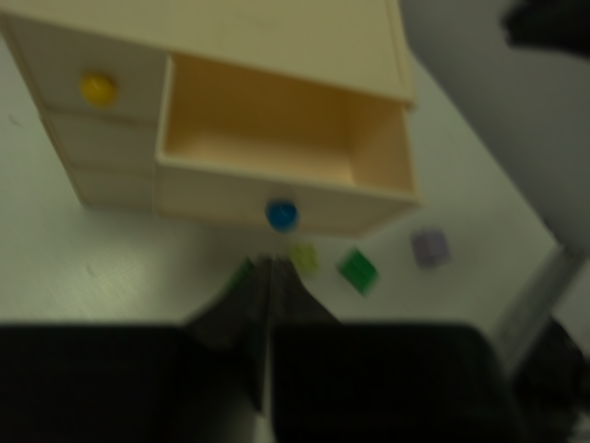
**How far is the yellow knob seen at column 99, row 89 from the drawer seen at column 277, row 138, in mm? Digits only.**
123

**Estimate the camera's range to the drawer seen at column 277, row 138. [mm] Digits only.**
275

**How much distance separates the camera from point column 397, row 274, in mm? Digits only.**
476

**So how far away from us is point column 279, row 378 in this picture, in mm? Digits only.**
31

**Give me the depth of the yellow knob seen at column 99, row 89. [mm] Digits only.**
197

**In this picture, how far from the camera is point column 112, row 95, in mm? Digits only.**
204

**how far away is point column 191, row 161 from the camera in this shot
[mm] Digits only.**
172

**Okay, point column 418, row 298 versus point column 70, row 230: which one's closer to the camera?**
point column 70, row 230

